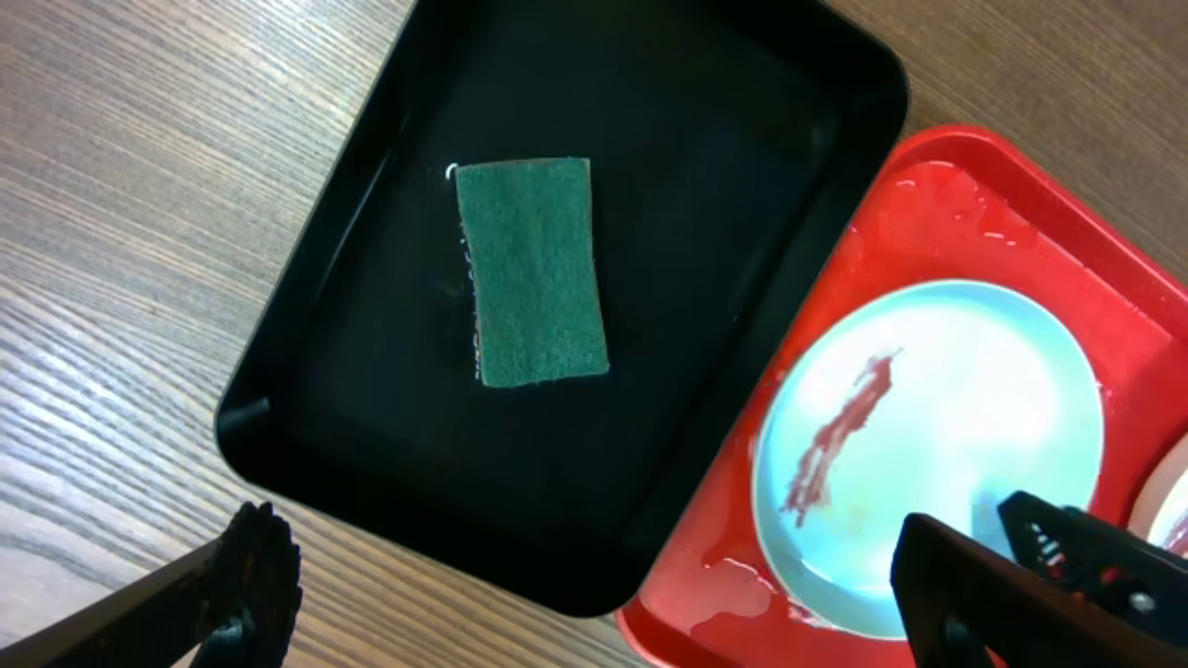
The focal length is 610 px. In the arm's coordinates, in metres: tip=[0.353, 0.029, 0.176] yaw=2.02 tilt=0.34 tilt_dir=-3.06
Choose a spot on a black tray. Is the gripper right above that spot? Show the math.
Black tray: pixel (745, 221)
Going straight down, the gripper lands at: (545, 363)
Offset right in the picture ≈ 0.094 m
Offset up in the picture ≈ 0.060 m
Picture right, in the arm's axes = (cos(yaw), sin(yaw)) = (cos(2.02), sin(2.02)) = (-0.434, 0.901)
Picture up, in the arm's axes = (-sin(yaw), cos(yaw)) = (-0.901, -0.434)
Move = offset right × picture right + offset up × picture up = 0.094 × (-0.434, 0.901) + 0.060 × (-0.901, -0.434) = (-0.095, 0.059) m
New position = tip + move = (0.353, 0.029) + (-0.095, 0.059) = (0.258, 0.088) m
Distance to move = √((-0.095)² + 0.059²) = 0.112 m
Lined up (within 0.02 m)? 0.112 ≥ 0.02, so no
